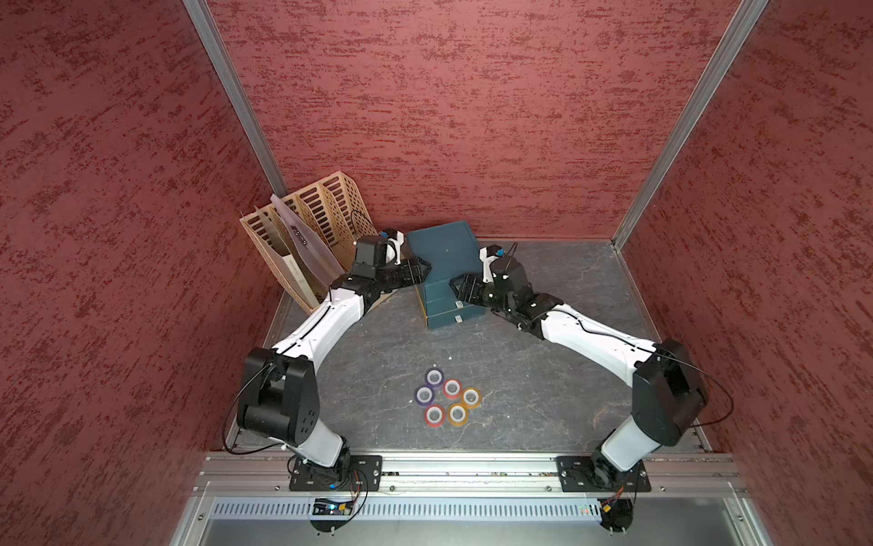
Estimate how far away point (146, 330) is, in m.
0.618
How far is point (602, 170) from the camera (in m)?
1.045
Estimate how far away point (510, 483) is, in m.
0.747
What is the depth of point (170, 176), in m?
0.671
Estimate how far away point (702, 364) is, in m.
0.871
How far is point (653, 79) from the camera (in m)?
0.838
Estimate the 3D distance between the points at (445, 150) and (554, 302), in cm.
59.5
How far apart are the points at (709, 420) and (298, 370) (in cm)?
99.3
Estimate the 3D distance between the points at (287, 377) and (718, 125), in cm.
109.5
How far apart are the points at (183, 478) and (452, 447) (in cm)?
59.0
